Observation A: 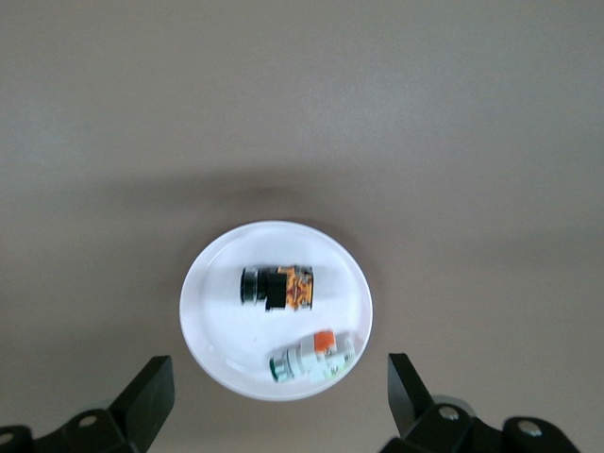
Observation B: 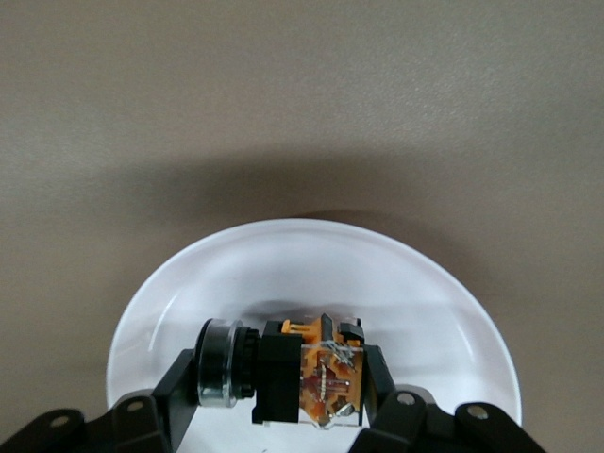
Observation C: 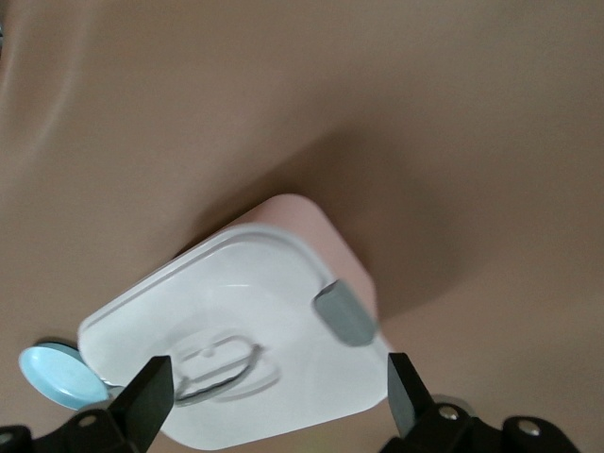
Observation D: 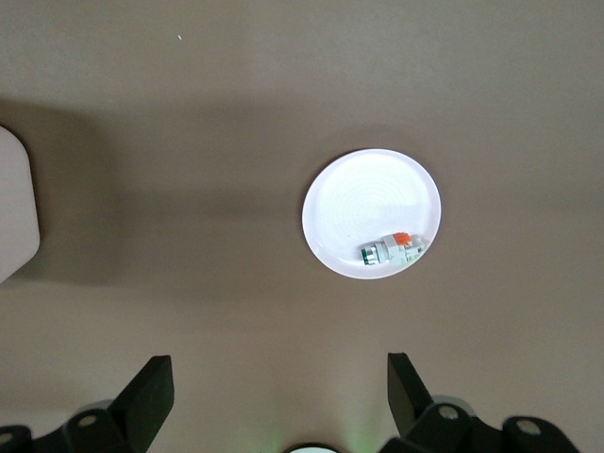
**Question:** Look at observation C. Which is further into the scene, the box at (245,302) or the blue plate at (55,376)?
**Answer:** blue plate

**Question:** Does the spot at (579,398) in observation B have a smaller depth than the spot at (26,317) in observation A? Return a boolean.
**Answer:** True

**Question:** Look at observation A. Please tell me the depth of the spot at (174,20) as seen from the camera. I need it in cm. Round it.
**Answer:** 31

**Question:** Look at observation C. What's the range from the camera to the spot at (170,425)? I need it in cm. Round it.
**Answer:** 46

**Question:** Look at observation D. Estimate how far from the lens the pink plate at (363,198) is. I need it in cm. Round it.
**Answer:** 50

